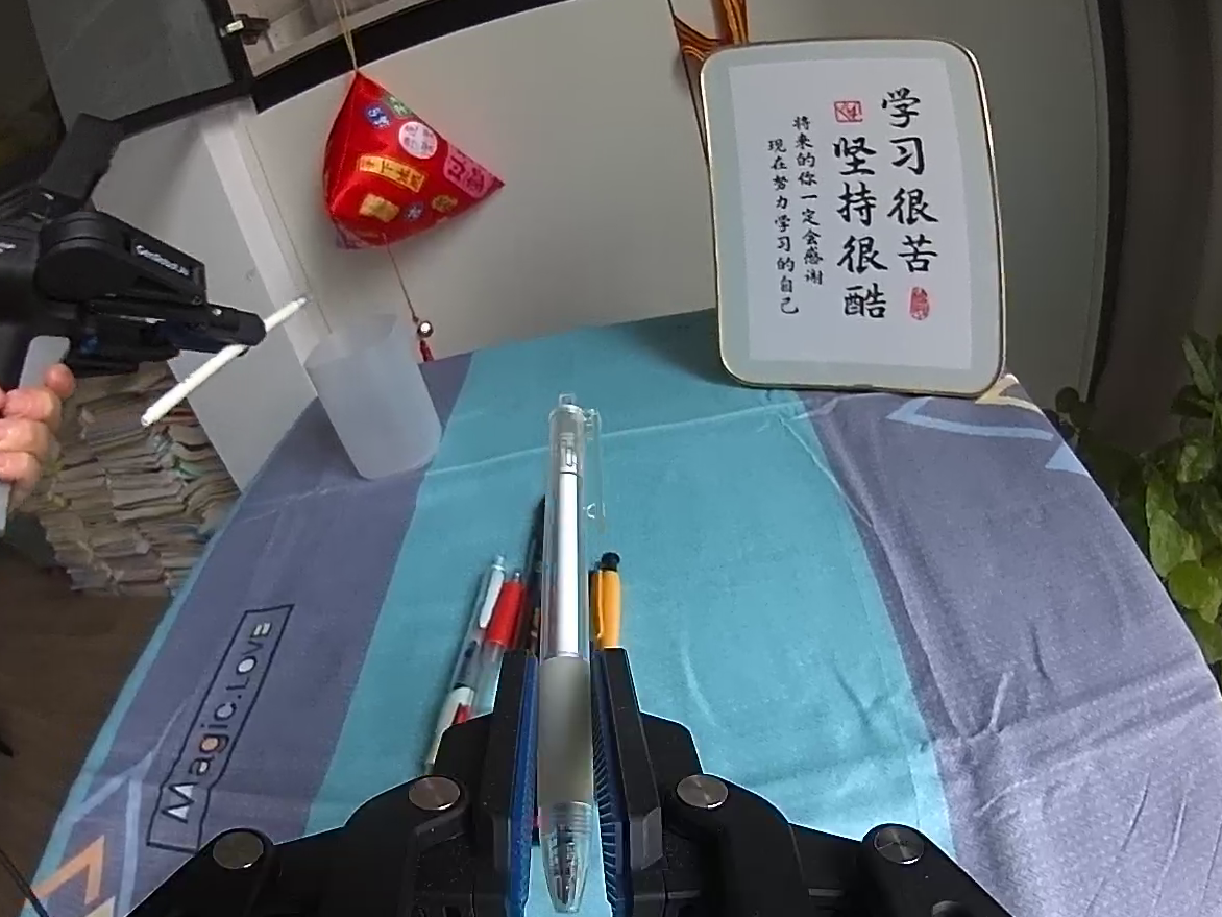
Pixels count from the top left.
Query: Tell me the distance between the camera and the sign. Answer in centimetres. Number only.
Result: 34
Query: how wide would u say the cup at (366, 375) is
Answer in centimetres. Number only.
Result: 7
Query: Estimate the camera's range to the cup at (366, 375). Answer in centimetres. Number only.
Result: 39
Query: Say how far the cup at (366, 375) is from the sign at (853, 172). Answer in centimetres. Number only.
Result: 34
